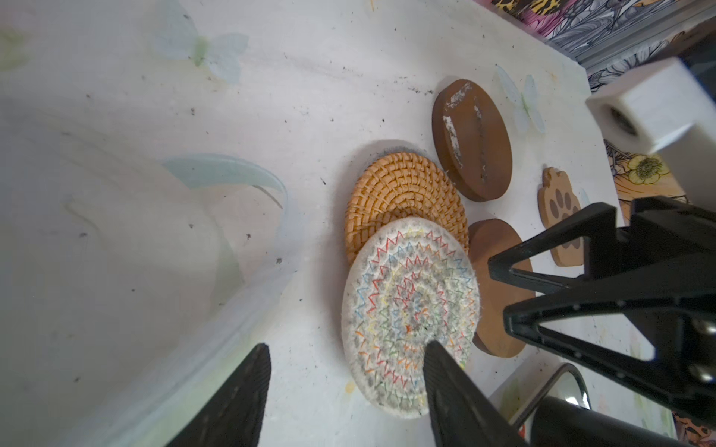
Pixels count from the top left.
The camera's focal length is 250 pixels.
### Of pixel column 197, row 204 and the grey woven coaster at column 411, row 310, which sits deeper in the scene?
the grey woven coaster at column 411, row 310

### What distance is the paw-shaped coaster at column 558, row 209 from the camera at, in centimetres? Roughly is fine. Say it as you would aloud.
thirty-two centimetres

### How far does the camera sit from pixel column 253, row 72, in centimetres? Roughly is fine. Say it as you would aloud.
fourteen centimetres

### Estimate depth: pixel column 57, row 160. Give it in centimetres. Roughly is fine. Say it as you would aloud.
nine centimetres

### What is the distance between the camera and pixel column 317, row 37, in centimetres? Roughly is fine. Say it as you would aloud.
seventeen centimetres

